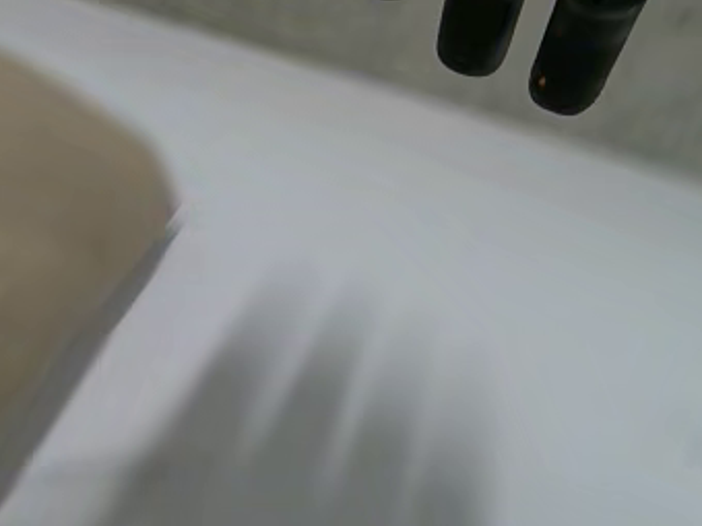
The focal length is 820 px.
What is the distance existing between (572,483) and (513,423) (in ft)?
0.093

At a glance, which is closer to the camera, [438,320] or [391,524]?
[391,524]

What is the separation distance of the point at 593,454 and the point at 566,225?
0.212m

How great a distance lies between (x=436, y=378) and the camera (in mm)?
288

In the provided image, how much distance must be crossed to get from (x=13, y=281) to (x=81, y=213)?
0.057 m

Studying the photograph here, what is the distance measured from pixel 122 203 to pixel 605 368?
0.663 feet

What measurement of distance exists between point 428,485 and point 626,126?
0.475 meters

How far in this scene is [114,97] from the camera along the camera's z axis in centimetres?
45.0

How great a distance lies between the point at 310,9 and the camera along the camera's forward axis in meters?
0.651

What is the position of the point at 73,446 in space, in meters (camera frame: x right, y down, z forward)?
(-0.073, 0.049, 0.206)

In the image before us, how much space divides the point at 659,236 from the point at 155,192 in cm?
29.7

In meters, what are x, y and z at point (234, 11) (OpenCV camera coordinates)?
(-0.095, -0.205, 0.663)

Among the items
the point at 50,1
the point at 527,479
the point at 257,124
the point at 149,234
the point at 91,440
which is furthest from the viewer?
the point at 50,1

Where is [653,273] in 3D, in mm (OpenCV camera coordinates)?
(150, 6, 435)

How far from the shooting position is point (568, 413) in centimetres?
29.2

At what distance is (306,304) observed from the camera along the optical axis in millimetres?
307

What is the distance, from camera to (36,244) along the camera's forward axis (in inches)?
11.00

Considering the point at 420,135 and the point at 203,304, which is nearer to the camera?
the point at 203,304

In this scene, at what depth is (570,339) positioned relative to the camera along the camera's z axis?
34.3 centimetres

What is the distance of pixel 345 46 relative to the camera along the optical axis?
65.7cm

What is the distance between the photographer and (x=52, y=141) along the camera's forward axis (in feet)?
1.172

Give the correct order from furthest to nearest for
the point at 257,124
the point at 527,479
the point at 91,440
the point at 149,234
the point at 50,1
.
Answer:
the point at 50,1
the point at 257,124
the point at 149,234
the point at 527,479
the point at 91,440

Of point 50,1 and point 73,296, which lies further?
point 50,1
